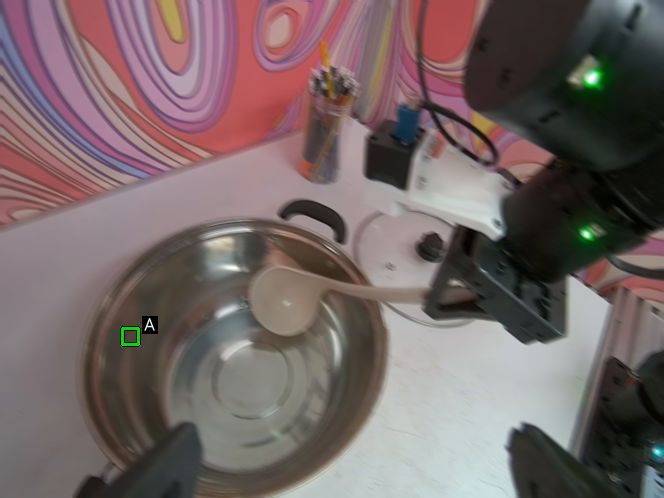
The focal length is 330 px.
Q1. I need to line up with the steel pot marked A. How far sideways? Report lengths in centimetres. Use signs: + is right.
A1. -20.8

